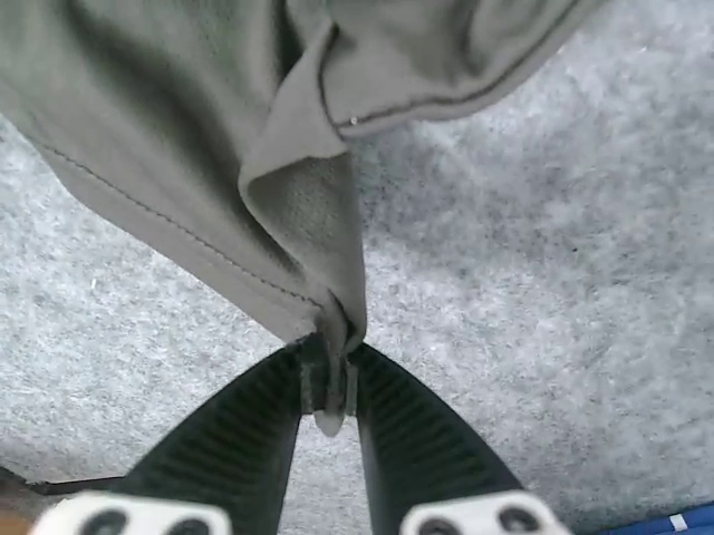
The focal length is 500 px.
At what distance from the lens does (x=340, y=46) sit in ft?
0.38

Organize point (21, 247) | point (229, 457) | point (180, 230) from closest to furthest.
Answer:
point (229, 457), point (180, 230), point (21, 247)

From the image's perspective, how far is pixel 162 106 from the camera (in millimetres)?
127

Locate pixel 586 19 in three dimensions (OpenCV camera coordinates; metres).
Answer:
(0.049, -0.056, 0.114)

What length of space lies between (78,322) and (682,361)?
21.4 centimetres

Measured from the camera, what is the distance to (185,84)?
125mm

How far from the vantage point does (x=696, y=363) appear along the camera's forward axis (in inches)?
6.63

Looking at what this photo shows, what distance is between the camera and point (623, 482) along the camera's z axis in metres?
0.21

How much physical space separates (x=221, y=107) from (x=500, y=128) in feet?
0.23

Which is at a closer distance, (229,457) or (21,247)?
(229,457)

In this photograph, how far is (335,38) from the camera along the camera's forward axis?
0.374 ft

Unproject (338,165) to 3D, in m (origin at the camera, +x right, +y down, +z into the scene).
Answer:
(-0.008, -0.027, 0.131)

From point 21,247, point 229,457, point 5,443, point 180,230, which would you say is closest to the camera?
point 229,457

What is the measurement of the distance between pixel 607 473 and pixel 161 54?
0.22 m

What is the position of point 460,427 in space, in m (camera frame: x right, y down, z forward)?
(0.018, 0.031, 0.098)

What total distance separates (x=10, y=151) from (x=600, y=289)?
0.601ft

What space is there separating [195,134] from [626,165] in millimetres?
113

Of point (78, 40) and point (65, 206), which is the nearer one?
point (78, 40)

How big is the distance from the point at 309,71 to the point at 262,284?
0.06 meters

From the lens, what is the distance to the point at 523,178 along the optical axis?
0.454 ft

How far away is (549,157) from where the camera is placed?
0.13m

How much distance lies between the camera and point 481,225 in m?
0.15

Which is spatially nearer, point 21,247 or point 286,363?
point 286,363
